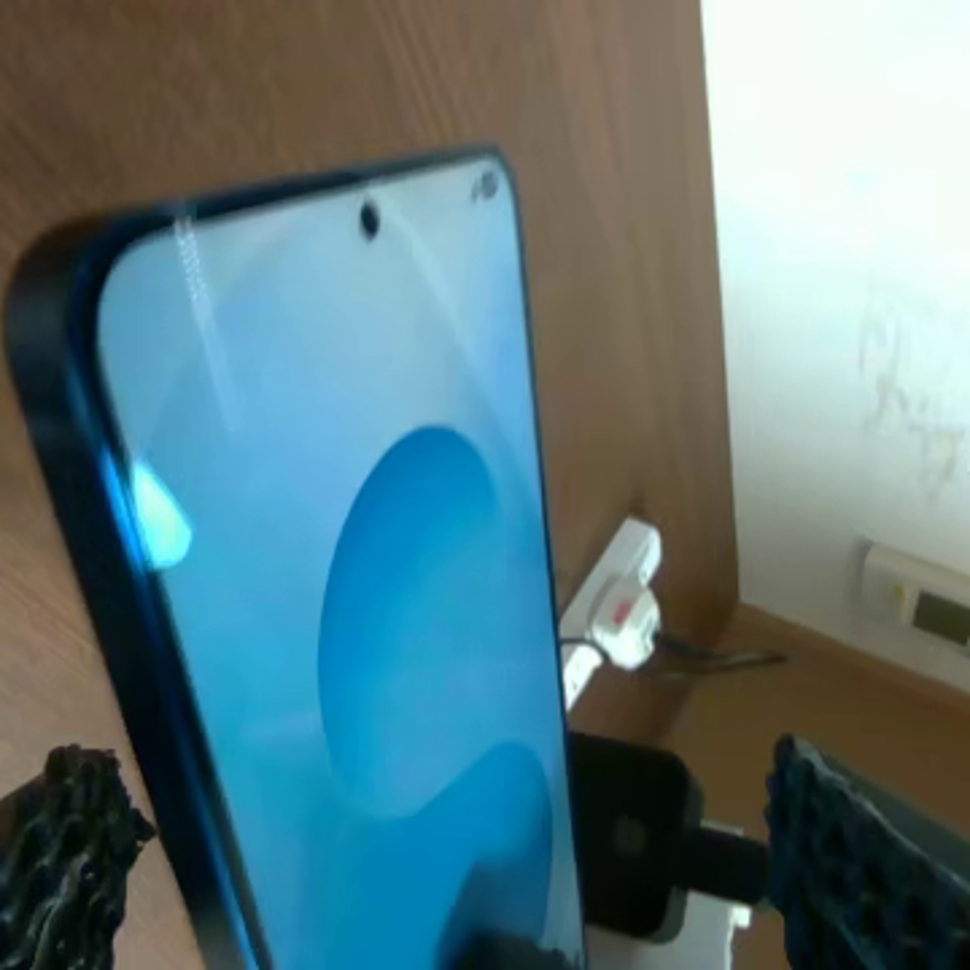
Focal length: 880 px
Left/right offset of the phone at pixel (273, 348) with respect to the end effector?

left 0.015 m

